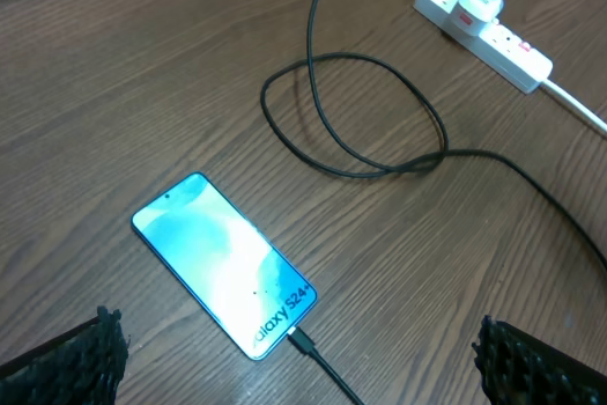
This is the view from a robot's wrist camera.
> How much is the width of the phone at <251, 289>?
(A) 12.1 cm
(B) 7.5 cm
B
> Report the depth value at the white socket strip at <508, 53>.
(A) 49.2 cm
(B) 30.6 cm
A
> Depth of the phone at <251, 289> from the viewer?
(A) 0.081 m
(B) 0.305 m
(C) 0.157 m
B
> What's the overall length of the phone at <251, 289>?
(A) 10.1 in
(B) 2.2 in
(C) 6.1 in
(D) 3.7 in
C
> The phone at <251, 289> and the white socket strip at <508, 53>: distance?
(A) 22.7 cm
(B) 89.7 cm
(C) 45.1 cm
C
